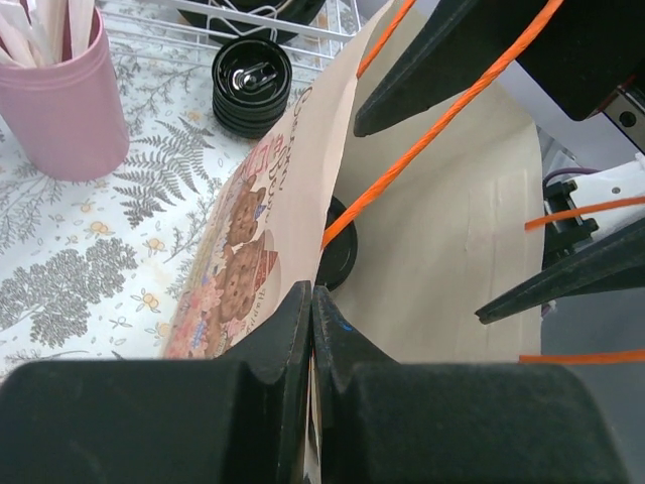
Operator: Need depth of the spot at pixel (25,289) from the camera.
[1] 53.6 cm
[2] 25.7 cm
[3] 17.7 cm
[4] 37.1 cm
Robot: [4] 37.1 cm
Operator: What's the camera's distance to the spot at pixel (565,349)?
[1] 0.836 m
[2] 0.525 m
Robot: [2] 0.525 m
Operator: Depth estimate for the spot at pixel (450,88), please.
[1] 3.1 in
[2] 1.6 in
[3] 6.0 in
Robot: [3] 6.0 in
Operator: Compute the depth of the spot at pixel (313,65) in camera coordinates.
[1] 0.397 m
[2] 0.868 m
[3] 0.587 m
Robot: [3] 0.587 m
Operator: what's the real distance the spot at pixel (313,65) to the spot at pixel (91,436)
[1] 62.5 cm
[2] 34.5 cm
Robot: [1] 62.5 cm
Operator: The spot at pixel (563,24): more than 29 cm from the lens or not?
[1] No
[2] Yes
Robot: [1] No
